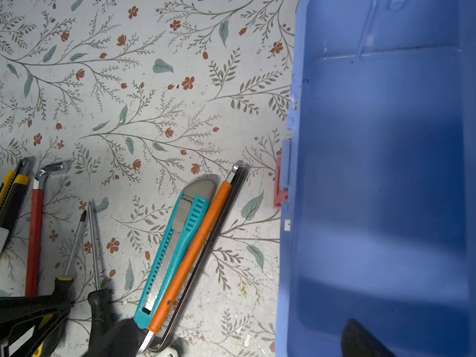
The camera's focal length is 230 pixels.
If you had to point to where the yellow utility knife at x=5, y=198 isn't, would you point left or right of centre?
right
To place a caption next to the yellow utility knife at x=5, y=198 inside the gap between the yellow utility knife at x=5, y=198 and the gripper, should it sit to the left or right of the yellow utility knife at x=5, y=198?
right
